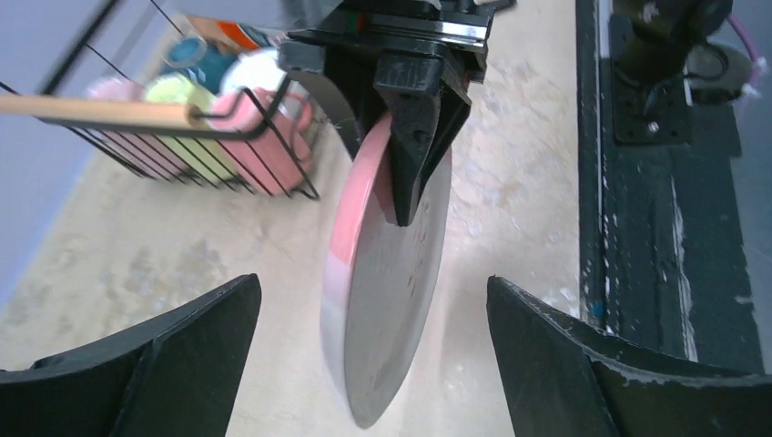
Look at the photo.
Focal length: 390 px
Which one is closer to the fingertips here, the rack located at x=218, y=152 or the wooden handle? Format: JSON
Answer:
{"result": "wooden handle"}
